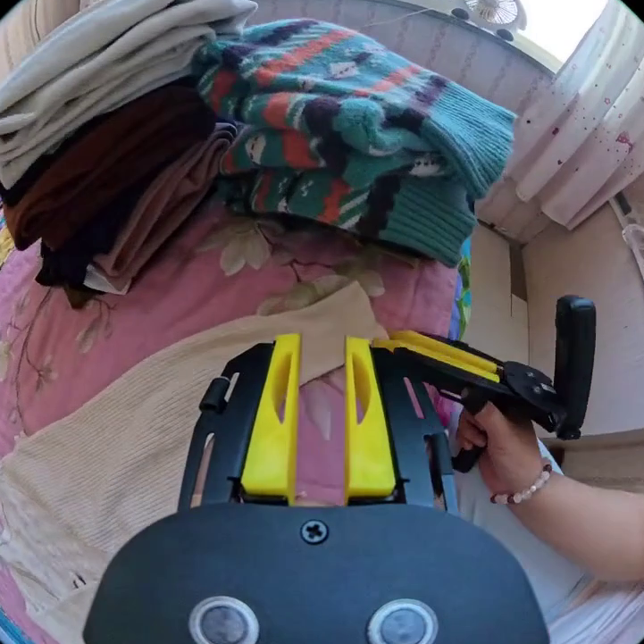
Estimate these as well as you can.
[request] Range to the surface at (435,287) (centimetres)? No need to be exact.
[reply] Maybe 28 centimetres.
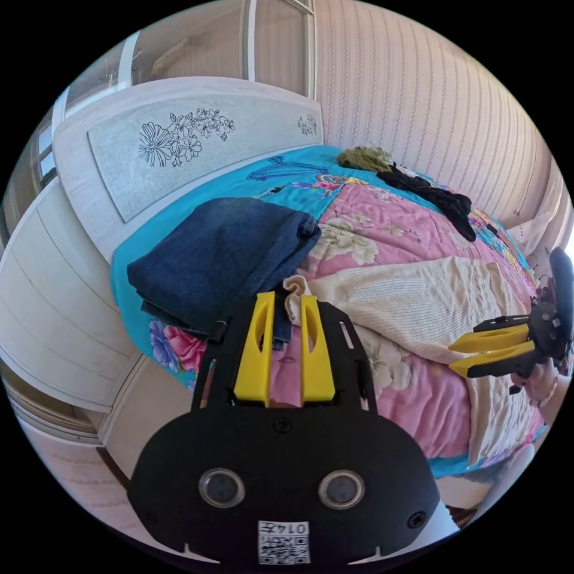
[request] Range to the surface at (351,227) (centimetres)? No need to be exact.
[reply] Maybe 36 centimetres.
